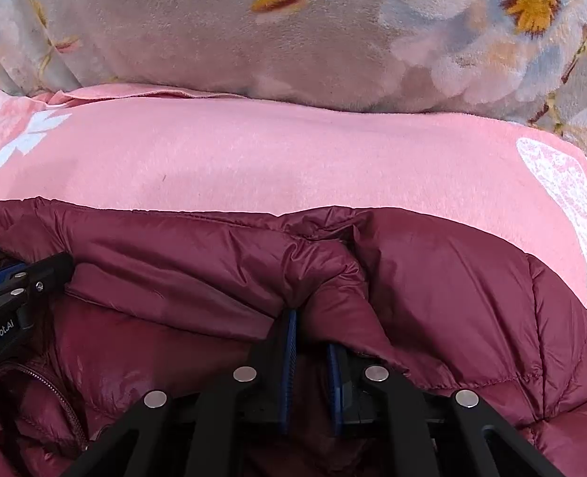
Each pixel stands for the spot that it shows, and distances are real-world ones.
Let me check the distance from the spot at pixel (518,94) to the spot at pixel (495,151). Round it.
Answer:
I get 3 in.
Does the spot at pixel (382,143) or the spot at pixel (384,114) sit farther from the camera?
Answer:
The spot at pixel (384,114) is further away.
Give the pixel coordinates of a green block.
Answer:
I don't see any green block in this image.
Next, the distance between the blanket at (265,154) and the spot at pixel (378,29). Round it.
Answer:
~5 in
